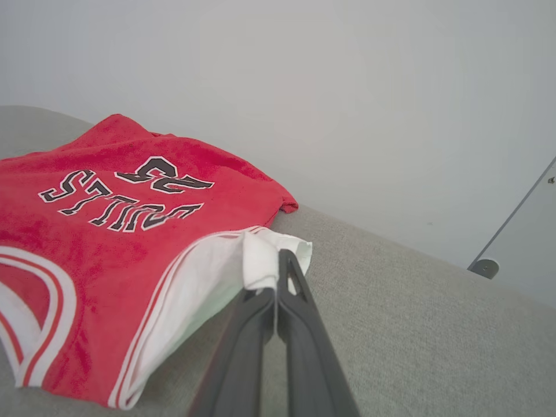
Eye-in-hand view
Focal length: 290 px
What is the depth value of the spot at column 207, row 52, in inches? Approx. 20.6 inches.
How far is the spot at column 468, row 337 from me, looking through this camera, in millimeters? Approx. 256 millimeters.
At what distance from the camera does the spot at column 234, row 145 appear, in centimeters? Approx. 60.1 centimeters.
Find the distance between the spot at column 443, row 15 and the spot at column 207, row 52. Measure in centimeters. Approx. 38.4 centimeters.
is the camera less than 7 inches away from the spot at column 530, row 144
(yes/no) No.
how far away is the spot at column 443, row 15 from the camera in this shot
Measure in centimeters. Approx. 39.0 centimeters.
